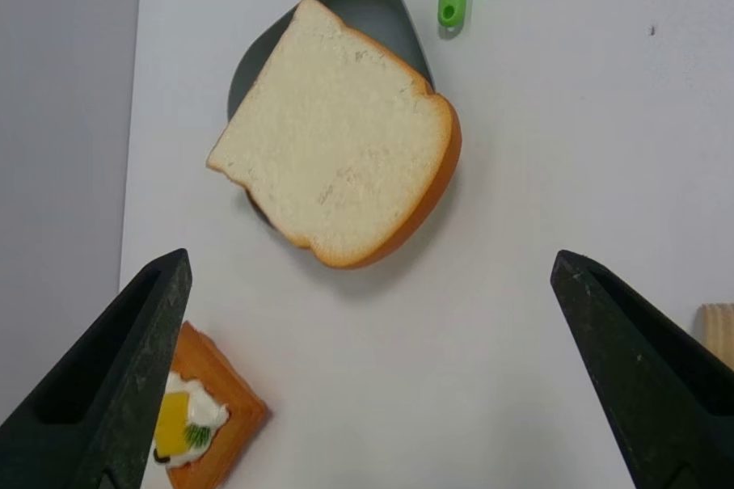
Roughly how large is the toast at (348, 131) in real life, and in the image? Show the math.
Actual span ≈ 10.4 cm
Opposite edges: (280, 231), (399, 57)
Span in pixels = sqrt((399 - 280)^2 + (231 - 57)^2) = 211 px
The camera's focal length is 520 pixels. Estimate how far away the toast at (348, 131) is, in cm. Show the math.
Distance from the camera = focal length * actual span / span in pixels = 520 * 10.4 / 211 = 25.6 cm
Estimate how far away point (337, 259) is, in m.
0.257
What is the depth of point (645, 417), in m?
0.092
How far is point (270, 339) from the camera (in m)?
0.342
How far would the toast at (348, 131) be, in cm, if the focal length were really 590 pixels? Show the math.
Distance from the camera = focal length * actual span / span in pixels = 590 * 10.4 / 211 = 29.1 cm
